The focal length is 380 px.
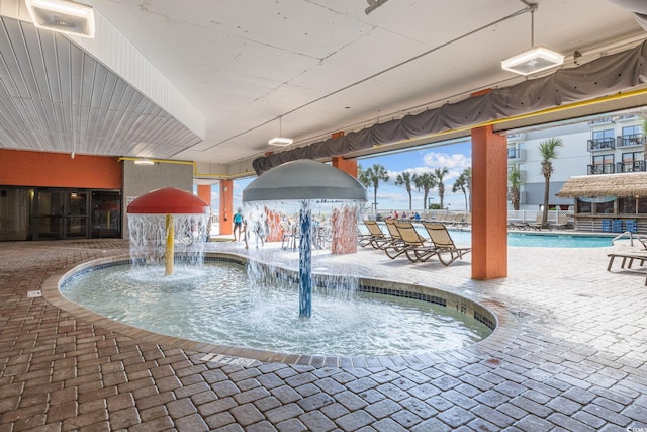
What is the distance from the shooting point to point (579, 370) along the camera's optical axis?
2.65 m

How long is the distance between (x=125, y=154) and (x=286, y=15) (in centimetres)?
835

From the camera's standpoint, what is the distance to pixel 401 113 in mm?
7926

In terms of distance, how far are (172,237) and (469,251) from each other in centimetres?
645

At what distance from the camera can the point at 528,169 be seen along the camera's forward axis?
35.1 metres

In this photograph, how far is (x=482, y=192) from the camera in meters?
6.39

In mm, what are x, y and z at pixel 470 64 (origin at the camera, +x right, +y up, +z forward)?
(2069, 2133, 5281)

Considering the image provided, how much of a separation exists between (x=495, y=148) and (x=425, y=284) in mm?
2812

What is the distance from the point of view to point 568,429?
1.93 meters

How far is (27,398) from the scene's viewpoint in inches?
85.7

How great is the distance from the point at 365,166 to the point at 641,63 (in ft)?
173

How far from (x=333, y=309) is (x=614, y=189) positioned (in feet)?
64.9

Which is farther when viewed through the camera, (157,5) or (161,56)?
(161,56)

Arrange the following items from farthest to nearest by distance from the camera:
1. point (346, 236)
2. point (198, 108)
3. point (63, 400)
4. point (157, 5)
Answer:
point (346, 236) > point (198, 108) > point (157, 5) > point (63, 400)

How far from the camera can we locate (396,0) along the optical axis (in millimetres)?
3643

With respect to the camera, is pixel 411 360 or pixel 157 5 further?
pixel 157 5

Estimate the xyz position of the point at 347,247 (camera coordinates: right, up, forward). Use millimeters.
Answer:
(640, -844, 10109)

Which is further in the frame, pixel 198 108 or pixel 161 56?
pixel 198 108

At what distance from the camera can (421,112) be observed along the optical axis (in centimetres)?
682

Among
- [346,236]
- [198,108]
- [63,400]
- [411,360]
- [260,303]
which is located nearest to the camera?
[63,400]

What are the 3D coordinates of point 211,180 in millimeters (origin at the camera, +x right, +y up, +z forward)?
(-5565, 1763, 18703)

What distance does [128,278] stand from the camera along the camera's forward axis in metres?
7.16

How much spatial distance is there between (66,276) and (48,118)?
270 centimetres
